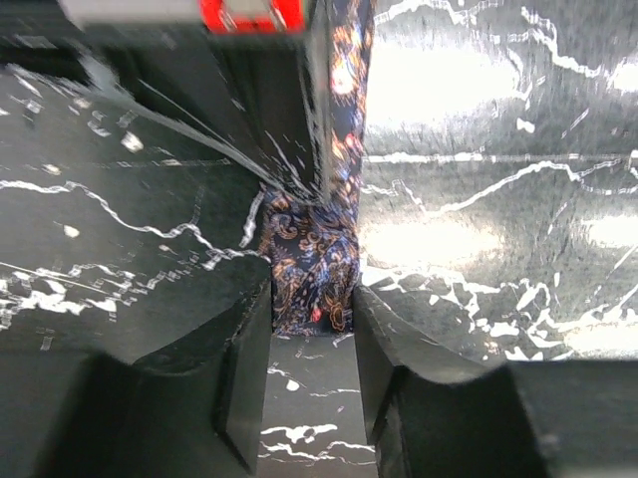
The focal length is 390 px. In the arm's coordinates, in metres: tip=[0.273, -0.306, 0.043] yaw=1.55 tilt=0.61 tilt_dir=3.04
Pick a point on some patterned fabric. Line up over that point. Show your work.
Patterned fabric: pixel (309, 241)
Going straight down, the gripper lands at: (313, 276)
Error right in the image ≈ -0.002 m
Error up in the image ≈ 0.015 m
Image right, in the arm's axes = (cos(yaw), sin(yaw)) = (cos(1.55), sin(1.55)) = (0.021, 1.000)
Image up, in the arm's axes = (-sin(yaw), cos(yaw)) = (-1.000, 0.021)
Move = error right × image right + error up × image up = -0.002 × (0.021, 1.000) + 0.015 × (-1.000, 0.021) = (-0.015, -0.002) m
Goal = tip + move = (0.273, -0.306) + (-0.015, -0.002) = (0.258, -0.308) m
Length of the move = √((-0.015)² + (-0.002)²) = 0.015 m
Lined up before moving (within 0.02 m)? 0.015 < 0.02, so yes
